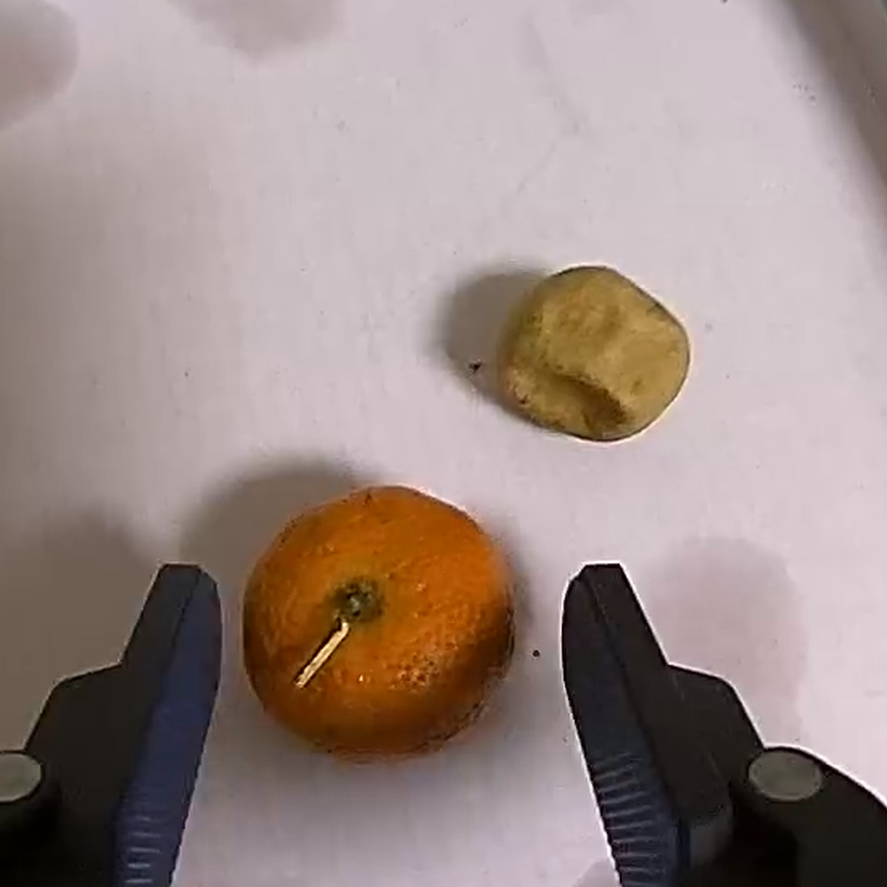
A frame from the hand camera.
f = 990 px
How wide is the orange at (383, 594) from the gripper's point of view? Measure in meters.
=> about 0.033 meters
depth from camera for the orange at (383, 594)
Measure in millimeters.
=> about 113 millimeters
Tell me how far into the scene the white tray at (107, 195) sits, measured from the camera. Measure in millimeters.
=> about 168 millimeters
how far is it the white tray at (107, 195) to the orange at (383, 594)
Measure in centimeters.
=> about 9.1 centimeters
